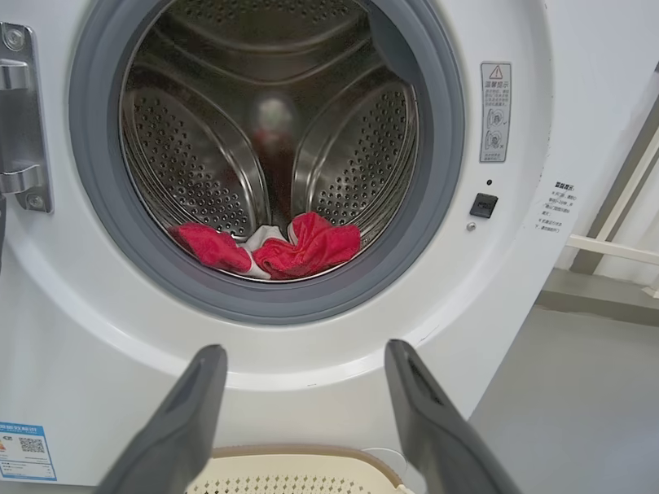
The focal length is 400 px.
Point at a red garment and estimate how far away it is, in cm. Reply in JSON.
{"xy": [210, 245], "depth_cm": 42.8}
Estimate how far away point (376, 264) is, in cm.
39.3
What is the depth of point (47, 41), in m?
0.272
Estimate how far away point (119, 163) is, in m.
0.338
